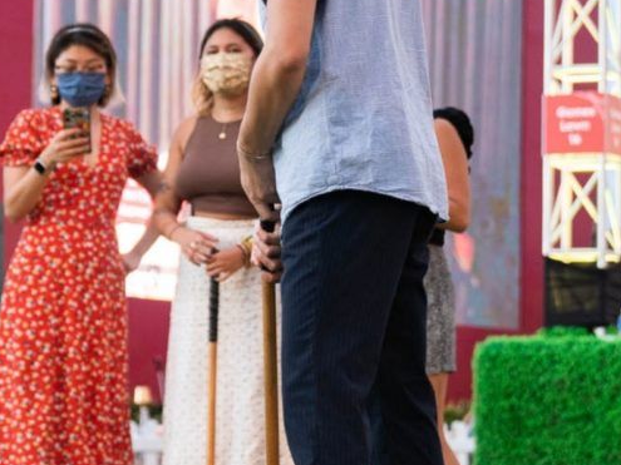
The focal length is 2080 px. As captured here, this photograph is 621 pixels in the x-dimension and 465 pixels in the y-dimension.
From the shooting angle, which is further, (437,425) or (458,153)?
(458,153)

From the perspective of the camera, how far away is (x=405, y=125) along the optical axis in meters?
3.05

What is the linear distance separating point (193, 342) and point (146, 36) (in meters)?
14.6

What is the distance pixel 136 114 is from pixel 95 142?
14471mm

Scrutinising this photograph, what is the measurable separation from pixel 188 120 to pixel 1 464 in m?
1.08

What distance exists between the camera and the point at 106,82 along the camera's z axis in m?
5.38

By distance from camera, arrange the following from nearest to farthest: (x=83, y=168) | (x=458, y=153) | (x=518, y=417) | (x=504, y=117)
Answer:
(x=458, y=153) → (x=83, y=168) → (x=518, y=417) → (x=504, y=117)

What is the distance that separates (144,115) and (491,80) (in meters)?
6.22

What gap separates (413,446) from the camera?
10.6 ft

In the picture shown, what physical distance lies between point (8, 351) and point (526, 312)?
20.4 m

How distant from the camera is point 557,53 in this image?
16645 mm

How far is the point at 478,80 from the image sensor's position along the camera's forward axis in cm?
2466

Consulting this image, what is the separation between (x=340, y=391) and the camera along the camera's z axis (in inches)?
116

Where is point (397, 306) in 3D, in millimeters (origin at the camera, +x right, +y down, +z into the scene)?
(134, 115, 3230)

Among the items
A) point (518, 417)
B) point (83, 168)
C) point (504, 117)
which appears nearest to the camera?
point (83, 168)

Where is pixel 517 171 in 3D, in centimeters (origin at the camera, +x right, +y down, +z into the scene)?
(253, -75, 2543)

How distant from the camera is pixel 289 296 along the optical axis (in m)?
3.02

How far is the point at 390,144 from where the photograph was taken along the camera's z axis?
3.01 meters

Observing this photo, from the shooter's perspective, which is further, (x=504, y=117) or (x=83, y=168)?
(x=504, y=117)

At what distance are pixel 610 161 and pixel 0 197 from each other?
6.81 meters

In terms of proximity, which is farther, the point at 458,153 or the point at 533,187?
the point at 533,187

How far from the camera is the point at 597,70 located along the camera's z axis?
1504 cm

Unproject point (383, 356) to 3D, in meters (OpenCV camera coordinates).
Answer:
(0.11, 0.19, 3.24)
